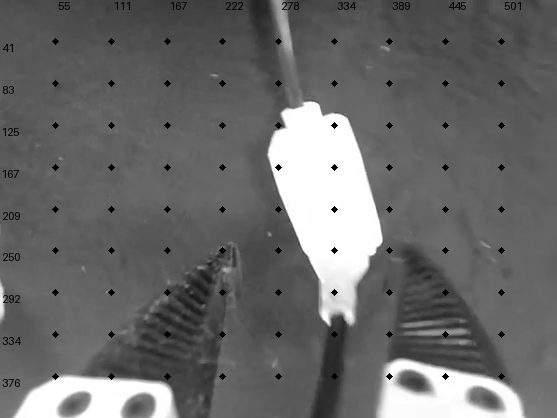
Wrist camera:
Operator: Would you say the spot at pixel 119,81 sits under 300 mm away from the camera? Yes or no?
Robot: yes
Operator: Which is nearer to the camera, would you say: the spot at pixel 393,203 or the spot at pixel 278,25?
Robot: the spot at pixel 278,25
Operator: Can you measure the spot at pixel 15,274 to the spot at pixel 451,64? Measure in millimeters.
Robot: approximately 198 mm
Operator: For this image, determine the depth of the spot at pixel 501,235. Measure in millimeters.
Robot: approximately 174 mm
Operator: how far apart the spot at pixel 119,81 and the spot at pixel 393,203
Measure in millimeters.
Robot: approximately 116 mm
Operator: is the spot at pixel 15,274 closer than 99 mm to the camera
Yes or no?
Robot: no
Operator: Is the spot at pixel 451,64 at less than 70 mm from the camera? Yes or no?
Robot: no
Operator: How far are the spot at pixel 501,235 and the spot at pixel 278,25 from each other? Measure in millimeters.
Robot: approximately 130 mm
